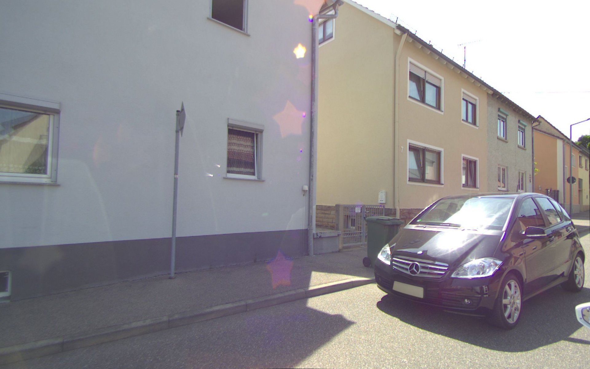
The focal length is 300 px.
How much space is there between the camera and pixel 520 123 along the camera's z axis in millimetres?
19399

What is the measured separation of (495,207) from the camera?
6586 millimetres

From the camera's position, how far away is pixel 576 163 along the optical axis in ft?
102

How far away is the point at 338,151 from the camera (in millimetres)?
11702

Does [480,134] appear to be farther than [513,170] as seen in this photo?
No

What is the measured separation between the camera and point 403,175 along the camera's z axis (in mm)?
10381

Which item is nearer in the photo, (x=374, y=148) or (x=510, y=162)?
(x=374, y=148)

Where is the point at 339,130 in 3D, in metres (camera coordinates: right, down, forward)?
(1.64, -2.09, 11.70)

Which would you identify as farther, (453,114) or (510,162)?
(510,162)

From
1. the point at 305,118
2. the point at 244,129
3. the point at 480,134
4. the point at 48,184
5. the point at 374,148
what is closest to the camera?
the point at 48,184

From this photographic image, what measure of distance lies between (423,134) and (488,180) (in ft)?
22.5

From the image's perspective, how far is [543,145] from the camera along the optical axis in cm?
2631

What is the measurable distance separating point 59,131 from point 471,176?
1557 centimetres

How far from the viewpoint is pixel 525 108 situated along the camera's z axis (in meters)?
18.2

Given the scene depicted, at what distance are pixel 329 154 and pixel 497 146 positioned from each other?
10.7m

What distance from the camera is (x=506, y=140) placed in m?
17.5

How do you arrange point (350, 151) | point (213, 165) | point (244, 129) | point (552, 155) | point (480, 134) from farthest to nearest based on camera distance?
point (552, 155) → point (480, 134) → point (350, 151) → point (244, 129) → point (213, 165)

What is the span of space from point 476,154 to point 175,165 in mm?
14240

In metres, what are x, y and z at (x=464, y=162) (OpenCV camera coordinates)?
(7.69, -1.08, 13.90)

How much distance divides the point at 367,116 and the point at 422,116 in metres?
2.24

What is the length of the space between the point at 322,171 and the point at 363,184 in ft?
6.96

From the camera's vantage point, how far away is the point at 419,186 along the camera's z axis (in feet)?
36.5

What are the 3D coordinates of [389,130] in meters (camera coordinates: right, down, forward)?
(3.04, -1.79, 9.99)
